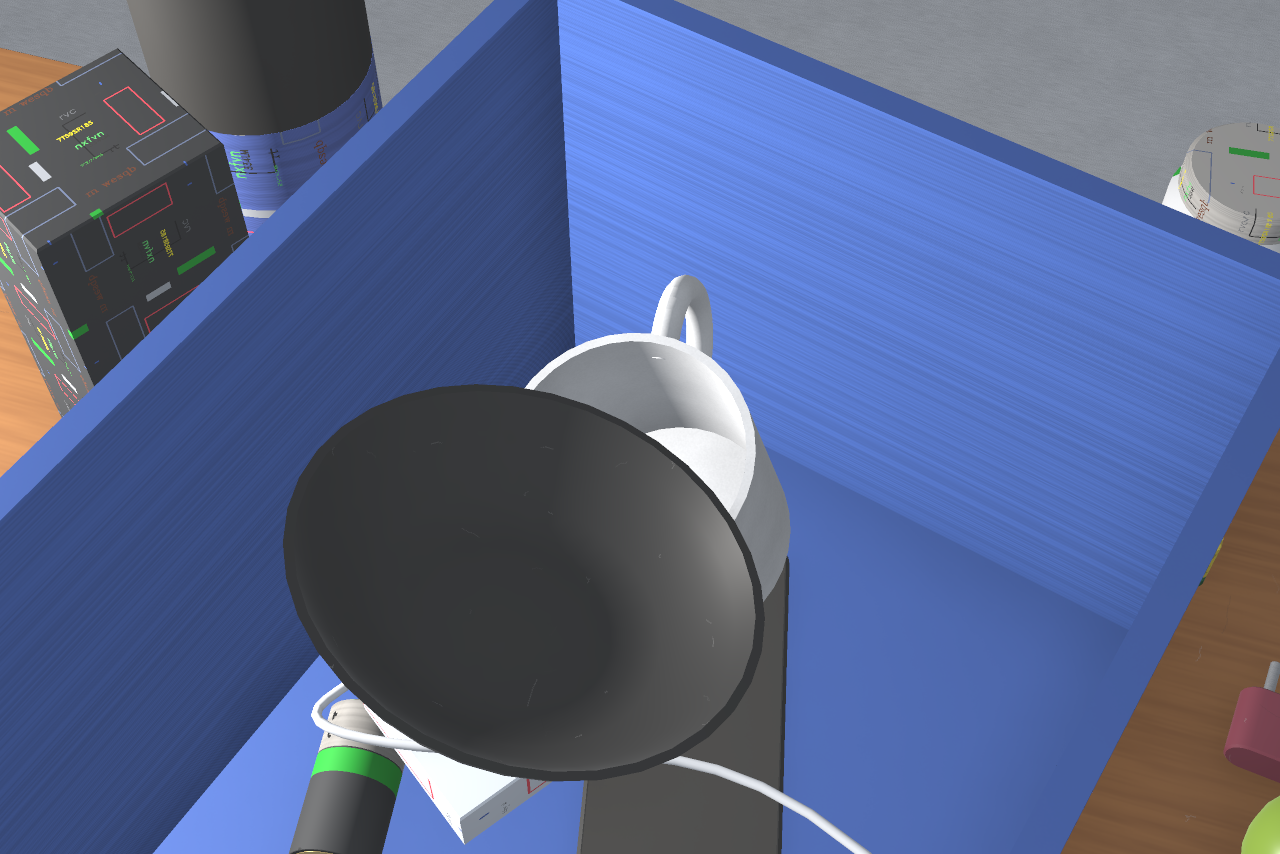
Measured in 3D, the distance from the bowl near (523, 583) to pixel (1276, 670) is thirteen inches.
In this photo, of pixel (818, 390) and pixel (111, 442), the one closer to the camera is pixel (111, 442).
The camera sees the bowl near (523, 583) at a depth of twenty-one inches.
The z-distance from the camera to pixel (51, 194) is twenty-three inches.
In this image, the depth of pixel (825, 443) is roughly twenty-nine inches.
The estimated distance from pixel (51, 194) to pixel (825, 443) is thirteen inches.
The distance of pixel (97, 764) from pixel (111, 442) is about five inches.
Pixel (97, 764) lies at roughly twenty-three inches from the camera.
